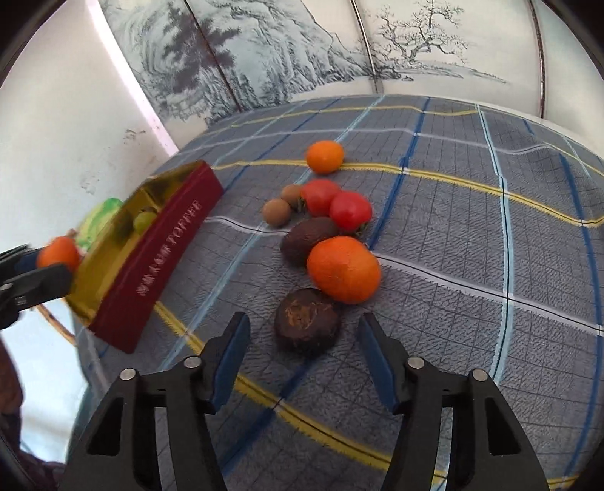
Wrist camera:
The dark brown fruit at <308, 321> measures 0.03 metres across.
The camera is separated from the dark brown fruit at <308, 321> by 0.11 metres.
